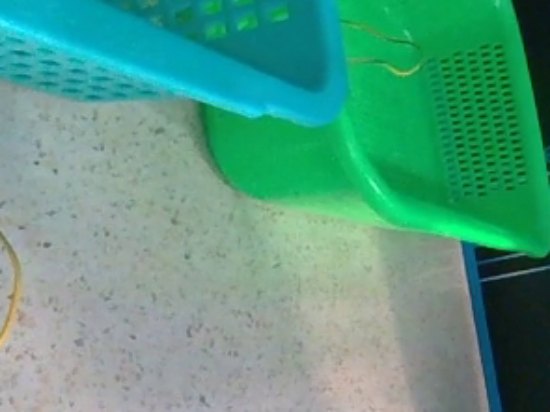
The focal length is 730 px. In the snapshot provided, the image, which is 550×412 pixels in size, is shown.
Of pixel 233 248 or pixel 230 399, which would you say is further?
pixel 233 248

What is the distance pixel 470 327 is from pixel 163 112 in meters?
0.396

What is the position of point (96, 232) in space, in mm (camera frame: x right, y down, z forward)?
(-72, 12, 314)

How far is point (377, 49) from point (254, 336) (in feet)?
0.985

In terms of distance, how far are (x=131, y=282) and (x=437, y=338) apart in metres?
0.328

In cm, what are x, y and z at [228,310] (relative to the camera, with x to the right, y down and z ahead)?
(-2.3, 5.3, 37.0)

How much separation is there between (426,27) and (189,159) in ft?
1.164

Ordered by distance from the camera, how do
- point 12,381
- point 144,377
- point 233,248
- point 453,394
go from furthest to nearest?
point 453,394 → point 233,248 → point 144,377 → point 12,381

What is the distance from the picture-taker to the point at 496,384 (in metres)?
0.697

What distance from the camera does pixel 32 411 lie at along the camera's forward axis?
26.7cm

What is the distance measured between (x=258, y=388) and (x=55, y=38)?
0.783 ft

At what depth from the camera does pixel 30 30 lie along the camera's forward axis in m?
0.172

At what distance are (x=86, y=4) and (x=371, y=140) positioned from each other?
0.379 meters

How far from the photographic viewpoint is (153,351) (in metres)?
0.321

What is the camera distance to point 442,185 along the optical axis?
632 millimetres

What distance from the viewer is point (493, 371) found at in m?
0.690

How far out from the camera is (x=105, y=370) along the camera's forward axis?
29.9 centimetres

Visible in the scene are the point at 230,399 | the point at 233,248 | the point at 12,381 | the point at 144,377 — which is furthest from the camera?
the point at 233,248

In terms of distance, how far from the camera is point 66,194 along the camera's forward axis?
307mm

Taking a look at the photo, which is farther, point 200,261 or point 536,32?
point 536,32

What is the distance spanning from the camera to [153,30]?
0.675 ft

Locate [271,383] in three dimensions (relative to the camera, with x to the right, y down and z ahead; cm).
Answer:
(-0.2, 9.4, 38.3)

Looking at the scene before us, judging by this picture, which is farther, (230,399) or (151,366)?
(230,399)
